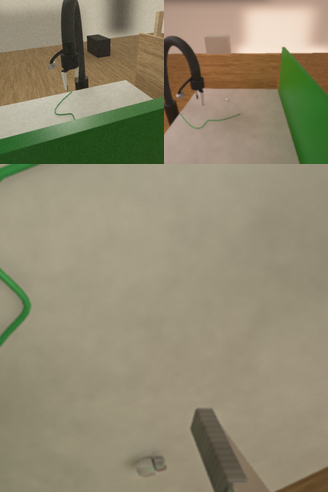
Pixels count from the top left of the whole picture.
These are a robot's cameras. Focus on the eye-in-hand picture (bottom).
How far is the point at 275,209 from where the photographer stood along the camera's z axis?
219 mm

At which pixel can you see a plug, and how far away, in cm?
(150,466), 33.4 cm

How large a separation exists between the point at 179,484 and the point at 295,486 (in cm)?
22.0

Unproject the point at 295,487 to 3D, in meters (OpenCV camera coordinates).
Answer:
(0.190, 0.249, 0.522)

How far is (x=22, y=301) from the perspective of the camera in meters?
0.194

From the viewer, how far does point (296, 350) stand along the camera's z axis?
0.996ft

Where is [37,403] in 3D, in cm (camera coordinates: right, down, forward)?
(-12.7, 7.7, 26.1)

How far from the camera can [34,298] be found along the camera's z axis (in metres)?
0.201

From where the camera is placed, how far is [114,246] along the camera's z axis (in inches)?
7.81

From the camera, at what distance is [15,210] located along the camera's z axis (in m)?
0.165

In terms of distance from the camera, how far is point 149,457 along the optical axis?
1.118 ft

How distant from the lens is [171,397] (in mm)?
301
